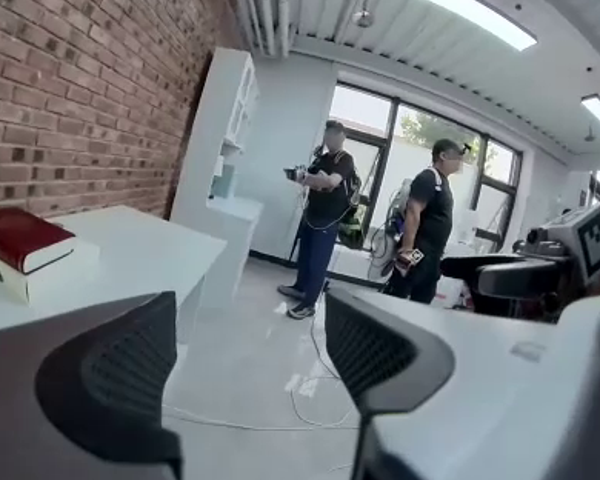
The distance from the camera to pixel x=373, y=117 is 2.91 meters.
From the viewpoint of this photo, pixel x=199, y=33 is 0.99 meters away.
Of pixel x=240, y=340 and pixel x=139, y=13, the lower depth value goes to pixel x=139, y=13.
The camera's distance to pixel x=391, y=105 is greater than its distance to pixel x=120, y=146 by 2.09 meters.
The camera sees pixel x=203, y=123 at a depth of 1.34 meters.
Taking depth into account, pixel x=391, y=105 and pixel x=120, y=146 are 3.35 meters apart.
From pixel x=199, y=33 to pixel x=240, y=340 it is 2.05 meters.
